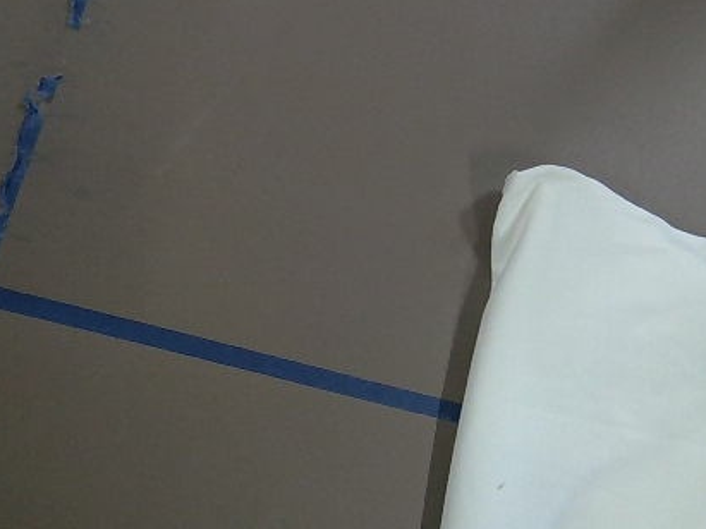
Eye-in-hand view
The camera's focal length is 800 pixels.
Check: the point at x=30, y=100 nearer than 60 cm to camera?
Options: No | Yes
Yes
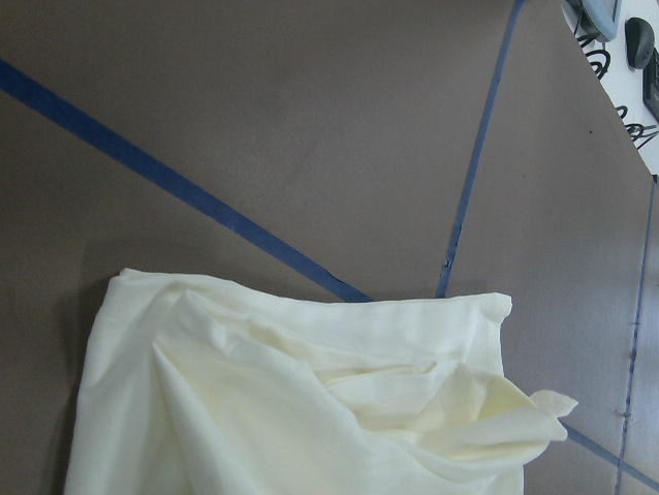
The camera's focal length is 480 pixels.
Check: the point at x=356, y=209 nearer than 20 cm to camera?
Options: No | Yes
No
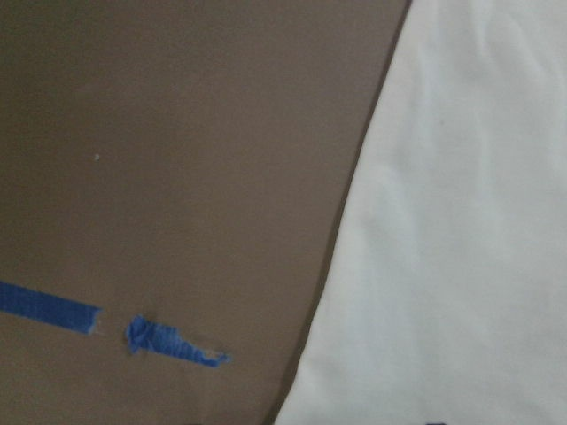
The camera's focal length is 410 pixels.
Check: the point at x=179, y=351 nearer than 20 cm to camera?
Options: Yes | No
Yes
